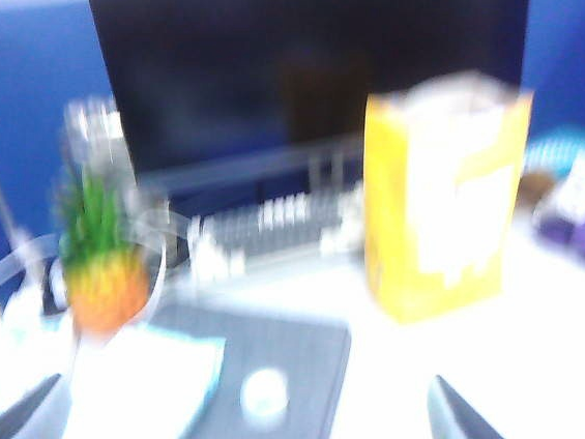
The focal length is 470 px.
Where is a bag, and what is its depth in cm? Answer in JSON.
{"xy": [443, 201], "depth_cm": 49.3}
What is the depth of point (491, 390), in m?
0.49
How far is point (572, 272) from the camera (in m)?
0.65
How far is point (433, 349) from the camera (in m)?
0.55
